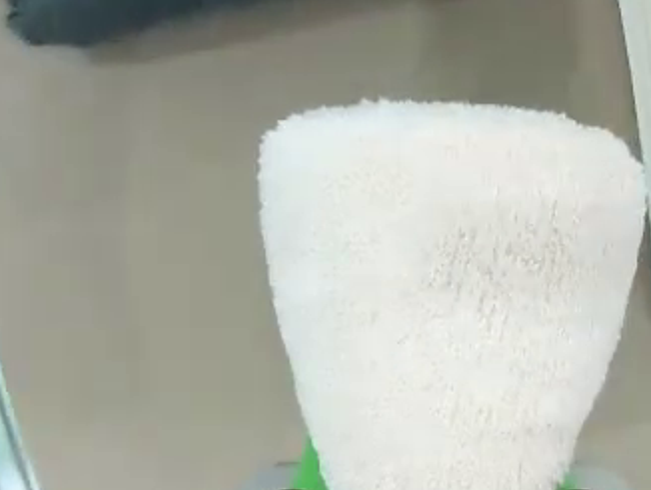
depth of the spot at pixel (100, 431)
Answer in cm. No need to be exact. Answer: 33
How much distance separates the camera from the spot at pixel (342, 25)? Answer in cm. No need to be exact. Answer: 31
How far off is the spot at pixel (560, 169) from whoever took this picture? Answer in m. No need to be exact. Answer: 0.10
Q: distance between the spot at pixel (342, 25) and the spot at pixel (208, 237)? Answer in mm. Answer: 109
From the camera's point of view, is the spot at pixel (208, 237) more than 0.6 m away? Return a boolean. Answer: false
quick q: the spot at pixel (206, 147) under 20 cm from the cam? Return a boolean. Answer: false
